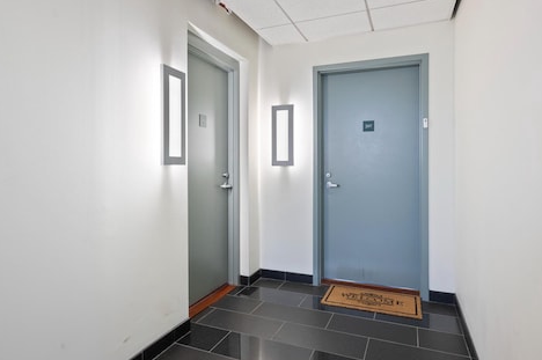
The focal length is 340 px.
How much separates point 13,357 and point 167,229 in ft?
3.70

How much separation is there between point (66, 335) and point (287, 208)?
247cm

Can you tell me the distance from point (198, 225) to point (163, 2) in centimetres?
183

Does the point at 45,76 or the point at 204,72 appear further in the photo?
the point at 204,72

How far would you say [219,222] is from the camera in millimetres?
3374

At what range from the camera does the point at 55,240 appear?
62.1 inches

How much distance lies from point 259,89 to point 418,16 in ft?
5.53

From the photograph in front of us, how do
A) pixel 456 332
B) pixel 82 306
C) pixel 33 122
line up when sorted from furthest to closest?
pixel 456 332 > pixel 82 306 > pixel 33 122

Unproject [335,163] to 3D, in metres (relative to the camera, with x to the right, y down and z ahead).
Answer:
(0.69, -0.18, 3.66)

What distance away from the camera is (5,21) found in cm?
134

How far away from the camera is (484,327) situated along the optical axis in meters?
1.96

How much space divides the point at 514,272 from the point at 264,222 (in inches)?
104

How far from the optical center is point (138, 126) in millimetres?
2111

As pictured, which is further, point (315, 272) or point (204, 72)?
point (315, 272)

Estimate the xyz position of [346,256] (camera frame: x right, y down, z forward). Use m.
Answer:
(0.81, 0.82, 3.67)

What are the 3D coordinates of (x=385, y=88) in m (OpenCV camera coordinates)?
(1.15, -0.93, 3.45)

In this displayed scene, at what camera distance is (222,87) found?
3.39 metres

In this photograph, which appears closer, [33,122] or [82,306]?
[33,122]

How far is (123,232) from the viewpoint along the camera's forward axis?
1997 mm

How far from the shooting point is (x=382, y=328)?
272cm

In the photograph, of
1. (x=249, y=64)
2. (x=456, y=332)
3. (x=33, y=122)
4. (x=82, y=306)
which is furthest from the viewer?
(x=249, y=64)

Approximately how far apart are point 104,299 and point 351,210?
253 centimetres

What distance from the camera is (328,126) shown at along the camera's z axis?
12.0ft
